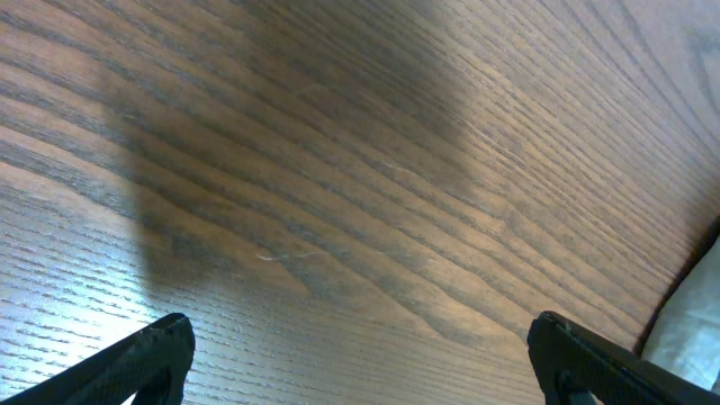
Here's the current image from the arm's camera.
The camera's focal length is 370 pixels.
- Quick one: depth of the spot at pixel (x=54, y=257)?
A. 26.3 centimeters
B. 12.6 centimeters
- B. 12.6 centimeters
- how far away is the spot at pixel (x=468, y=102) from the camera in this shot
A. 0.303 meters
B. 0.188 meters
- B. 0.188 meters
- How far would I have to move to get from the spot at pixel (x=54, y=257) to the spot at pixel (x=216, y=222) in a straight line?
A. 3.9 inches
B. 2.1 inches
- B. 2.1 inches
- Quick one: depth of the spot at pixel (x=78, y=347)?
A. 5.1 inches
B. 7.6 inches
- A. 5.1 inches
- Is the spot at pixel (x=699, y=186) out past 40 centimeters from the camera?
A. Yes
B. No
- B. No
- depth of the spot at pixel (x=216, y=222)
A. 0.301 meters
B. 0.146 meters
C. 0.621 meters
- B. 0.146 meters
